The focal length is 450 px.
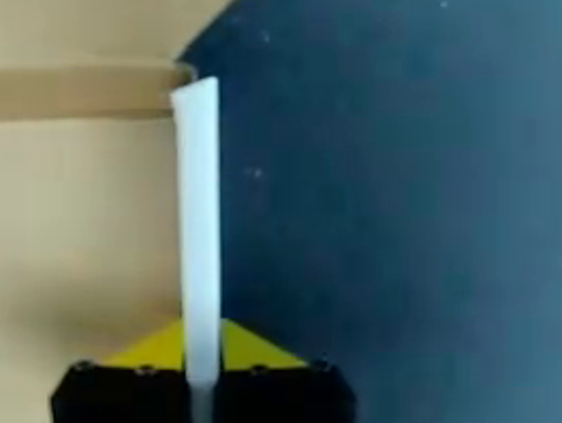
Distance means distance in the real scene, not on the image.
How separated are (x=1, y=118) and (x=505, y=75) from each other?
0.473 ft

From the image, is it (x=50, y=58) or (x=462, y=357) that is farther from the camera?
(x=462, y=357)

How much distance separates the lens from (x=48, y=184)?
0.10m

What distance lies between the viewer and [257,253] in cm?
11.3

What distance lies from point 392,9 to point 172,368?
0.340ft

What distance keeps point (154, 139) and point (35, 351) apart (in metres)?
0.07

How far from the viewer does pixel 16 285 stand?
0.339ft

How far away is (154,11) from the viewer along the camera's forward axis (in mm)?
102

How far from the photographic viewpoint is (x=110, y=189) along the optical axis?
0.341 ft

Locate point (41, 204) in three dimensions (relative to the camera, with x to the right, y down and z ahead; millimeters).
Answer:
(-60, -1, 102)

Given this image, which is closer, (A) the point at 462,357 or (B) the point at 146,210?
(B) the point at 146,210

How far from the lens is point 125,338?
0.11 m

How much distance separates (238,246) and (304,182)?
23 mm

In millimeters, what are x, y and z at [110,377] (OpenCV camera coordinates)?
(-29, 31, 73)

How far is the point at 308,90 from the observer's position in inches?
4.34

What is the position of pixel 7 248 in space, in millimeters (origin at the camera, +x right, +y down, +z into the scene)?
(-70, 12, 102)

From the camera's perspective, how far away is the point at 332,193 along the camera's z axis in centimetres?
11.4

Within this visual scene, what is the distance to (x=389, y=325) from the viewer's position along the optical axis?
0.12 metres

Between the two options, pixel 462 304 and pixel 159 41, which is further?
pixel 462 304

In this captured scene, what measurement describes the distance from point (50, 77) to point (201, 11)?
0.04 metres

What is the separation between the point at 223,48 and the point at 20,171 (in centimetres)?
6.1
